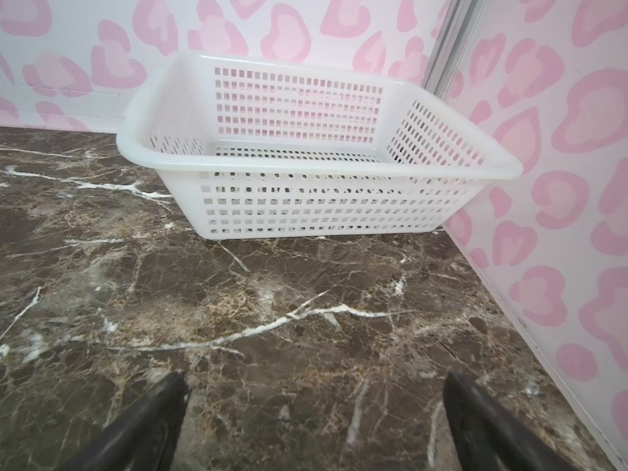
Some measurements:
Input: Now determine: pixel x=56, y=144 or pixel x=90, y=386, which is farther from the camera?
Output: Pixel x=56, y=144.
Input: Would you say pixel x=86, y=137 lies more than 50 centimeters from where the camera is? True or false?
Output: False.
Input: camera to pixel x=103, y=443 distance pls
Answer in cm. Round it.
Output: 6 centimeters.
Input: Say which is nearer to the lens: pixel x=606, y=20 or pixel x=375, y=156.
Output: Pixel x=606, y=20.
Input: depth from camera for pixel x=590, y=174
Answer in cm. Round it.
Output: 26 centimeters.
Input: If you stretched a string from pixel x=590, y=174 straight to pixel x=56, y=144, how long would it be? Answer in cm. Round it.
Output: 61 centimeters.
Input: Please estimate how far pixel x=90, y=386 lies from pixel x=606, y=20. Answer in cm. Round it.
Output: 51 centimeters.
